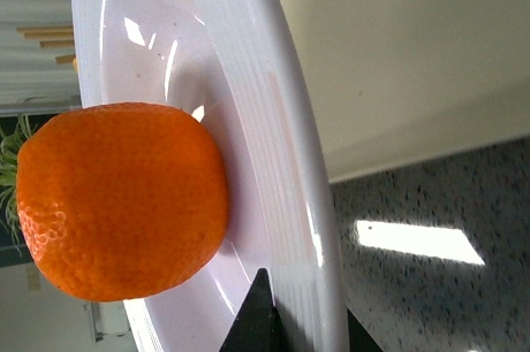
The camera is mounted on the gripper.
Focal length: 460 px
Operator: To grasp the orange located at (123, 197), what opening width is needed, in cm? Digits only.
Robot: 6.5
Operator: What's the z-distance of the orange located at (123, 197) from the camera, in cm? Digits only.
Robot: 13.2
